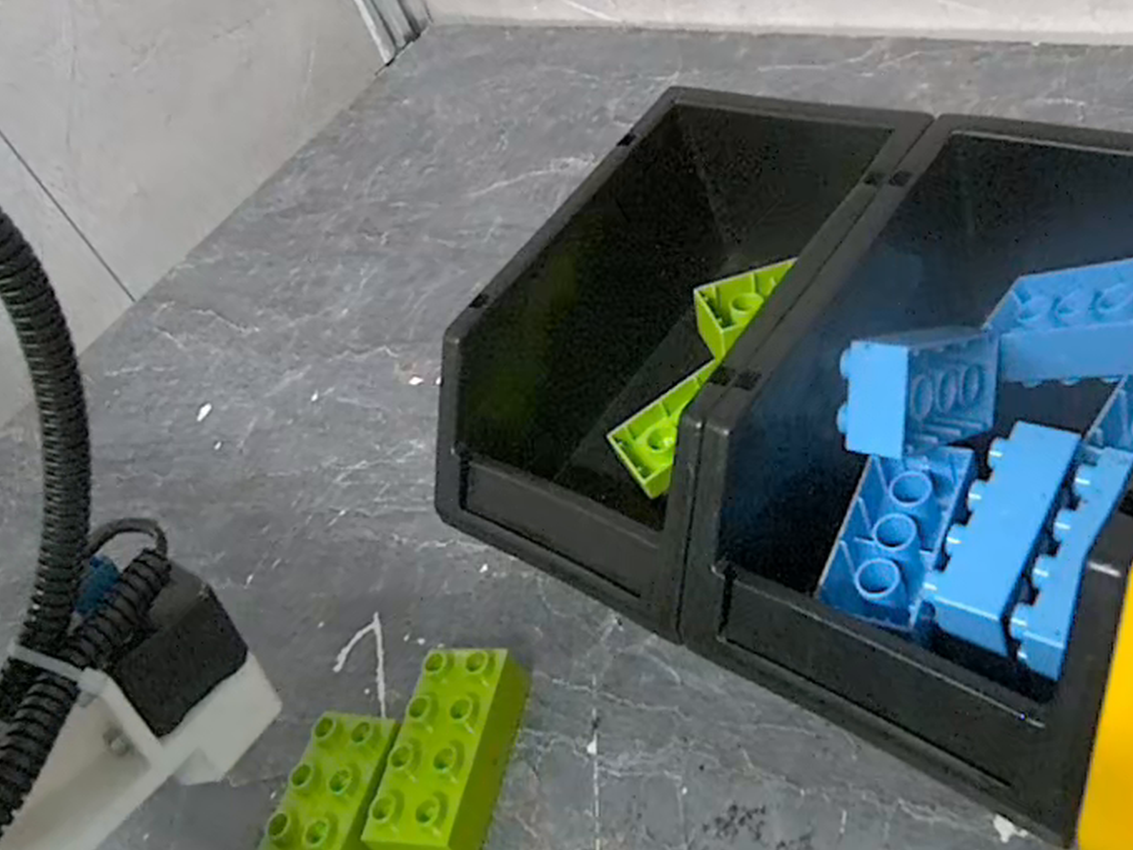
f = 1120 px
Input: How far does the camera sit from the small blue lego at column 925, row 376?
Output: approx. 33.3 cm
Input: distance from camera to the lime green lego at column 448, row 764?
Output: approx. 34.8 cm
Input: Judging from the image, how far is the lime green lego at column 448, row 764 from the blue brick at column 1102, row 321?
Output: approx. 24.0 cm
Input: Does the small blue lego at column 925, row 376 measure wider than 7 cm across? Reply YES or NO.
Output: NO
